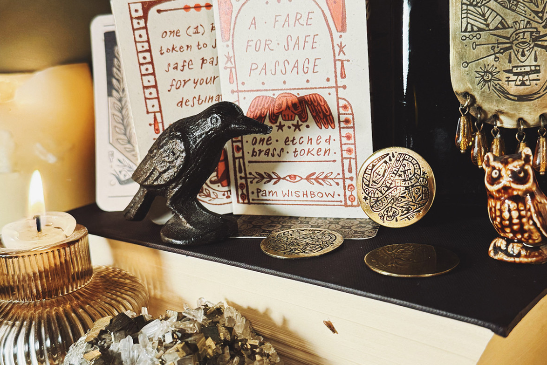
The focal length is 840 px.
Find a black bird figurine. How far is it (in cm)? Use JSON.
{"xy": [188, 172], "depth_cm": 40.3}
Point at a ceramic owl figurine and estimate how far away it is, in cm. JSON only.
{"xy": [517, 209], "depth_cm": 35.3}
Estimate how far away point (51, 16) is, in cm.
50.9
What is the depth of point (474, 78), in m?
0.389
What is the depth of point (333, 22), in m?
0.405
